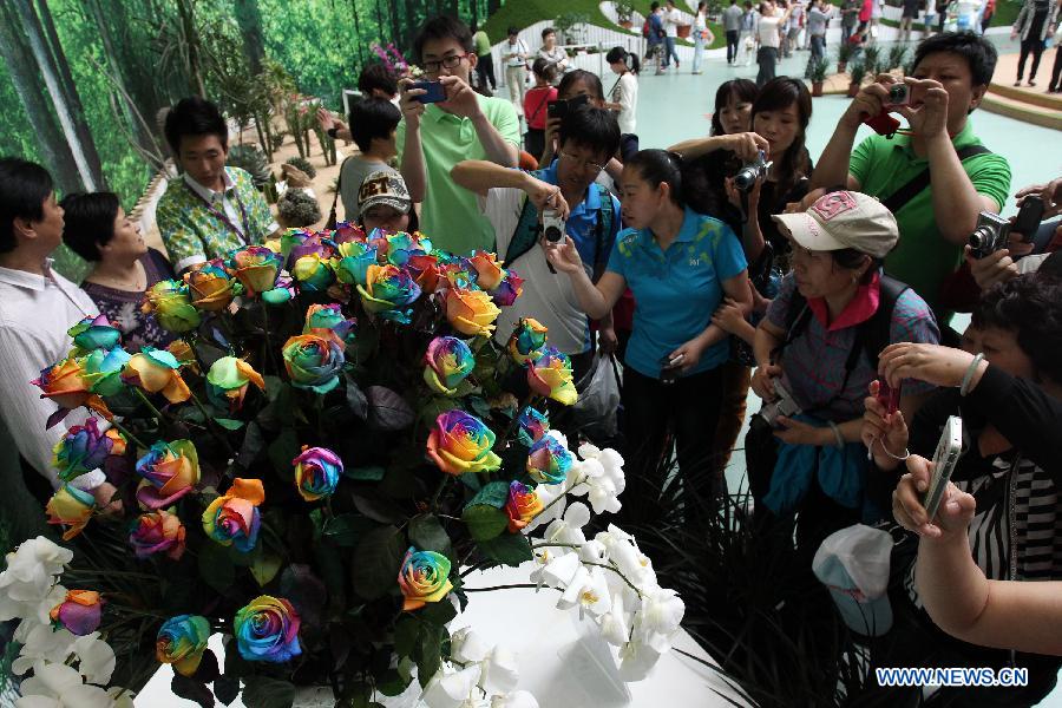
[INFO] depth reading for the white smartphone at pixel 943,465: 1.02 meters
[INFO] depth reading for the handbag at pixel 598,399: 2.13 meters
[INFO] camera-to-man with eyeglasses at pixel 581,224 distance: 2.14 meters
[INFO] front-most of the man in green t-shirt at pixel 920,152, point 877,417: point 877,417
